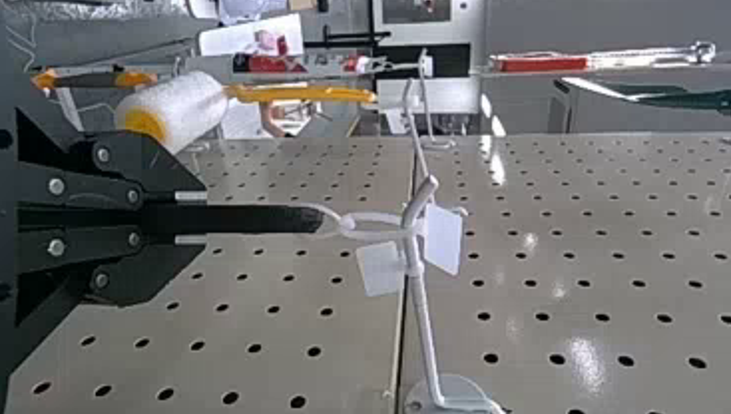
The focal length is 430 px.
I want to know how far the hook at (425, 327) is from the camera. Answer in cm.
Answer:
14.7
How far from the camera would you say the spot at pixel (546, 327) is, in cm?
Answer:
20.7
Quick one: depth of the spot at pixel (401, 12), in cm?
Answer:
497.9
